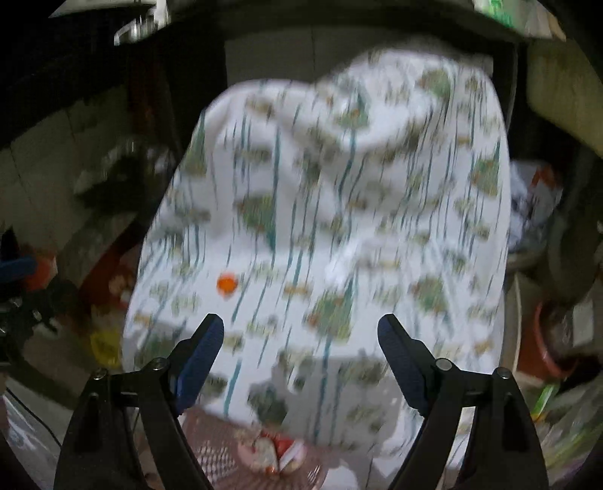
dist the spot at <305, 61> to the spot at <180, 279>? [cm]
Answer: 67.9cm
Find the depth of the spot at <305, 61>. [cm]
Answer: 51.9cm
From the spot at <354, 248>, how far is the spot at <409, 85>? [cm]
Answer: 27.4cm
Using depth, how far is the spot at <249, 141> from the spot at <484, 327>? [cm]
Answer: 41.7cm
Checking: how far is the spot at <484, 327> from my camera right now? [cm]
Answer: 25.3cm
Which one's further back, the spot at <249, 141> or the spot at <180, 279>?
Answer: the spot at <180, 279>
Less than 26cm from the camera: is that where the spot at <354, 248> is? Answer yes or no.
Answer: no
